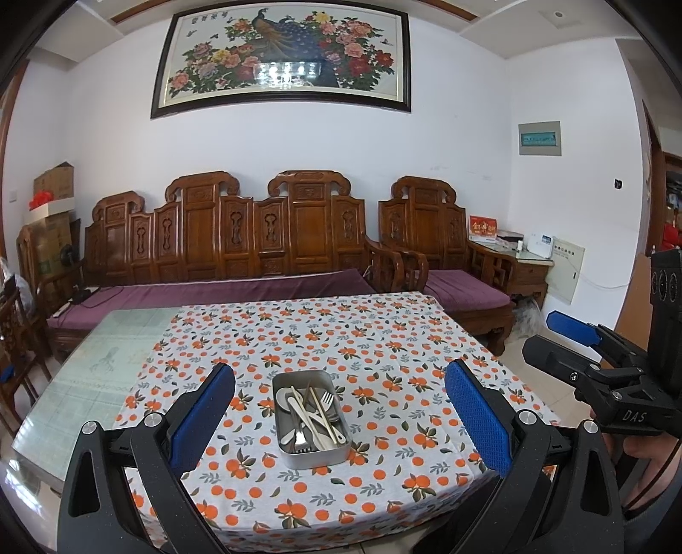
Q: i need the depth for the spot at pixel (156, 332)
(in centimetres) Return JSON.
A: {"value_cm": 70.8}
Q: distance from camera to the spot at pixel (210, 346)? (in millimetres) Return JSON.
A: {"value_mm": 678}
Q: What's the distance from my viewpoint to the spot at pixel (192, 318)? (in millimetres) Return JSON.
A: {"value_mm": 814}
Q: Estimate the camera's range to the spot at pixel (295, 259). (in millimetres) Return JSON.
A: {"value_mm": 1589}
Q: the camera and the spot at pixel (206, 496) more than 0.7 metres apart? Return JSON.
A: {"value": false}
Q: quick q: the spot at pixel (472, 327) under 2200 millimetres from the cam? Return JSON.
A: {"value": true}
